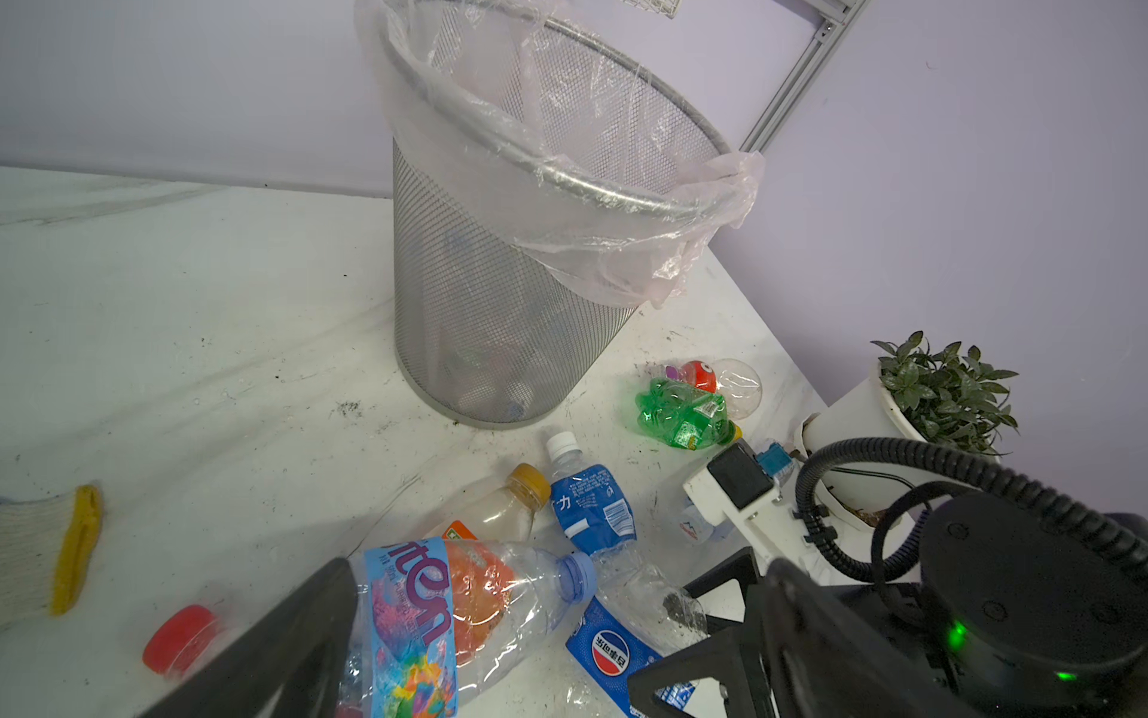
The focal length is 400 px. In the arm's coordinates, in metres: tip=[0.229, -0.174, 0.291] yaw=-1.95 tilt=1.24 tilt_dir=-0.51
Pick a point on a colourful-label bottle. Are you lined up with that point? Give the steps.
Colourful-label bottle: pixel (428, 615)
Going straight down, the gripper lands at: (437, 684)
Error right in the image ≈ -0.013 m
Error up in the image ≈ 0.029 m
Image right, in the arm's axes = (cos(yaw), sin(yaw)) = (cos(-1.95), sin(-1.95)) = (-0.370, -0.929)
Image up, in the arm's axes = (-sin(yaw), cos(yaw)) = (0.929, -0.370)
Move = error right × image right + error up × image up = -0.013 × (-0.370, -0.929) + 0.029 × (0.929, -0.370) = (0.032, 0.001) m
Target = tip + move = (0.229, -0.174) + (0.032, 0.001) = (0.261, -0.173) m
Distance to move = √(0.032² + 0.001²) = 0.032 m
Lined up (within 0.02 m)? 0.032 ≥ 0.02, so no
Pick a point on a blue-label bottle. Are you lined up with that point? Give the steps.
Blue-label bottle: pixel (591, 503)
Going straight down, the gripper lands at: (437, 684)
Error right in the image ≈ 0.116 m
Error up in the image ≈ 0.129 m
Image right, in the arm's axes = (cos(yaw), sin(yaw)) = (cos(-1.95), sin(-1.95)) = (-0.370, -0.929)
Image up, in the arm's axes = (-sin(yaw), cos(yaw)) = (0.929, -0.370)
Move = error right × image right + error up × image up = 0.116 × (-0.370, -0.929) + 0.129 × (0.929, -0.370) = (0.077, -0.155) m
Target = tip + move = (0.229, -0.174) + (0.077, -0.155) = (0.306, -0.329) m
Distance to move = √(0.077² + (-0.155)²) = 0.173 m
Lined up (within 0.02 m)? 0.173 ≥ 0.02, so no
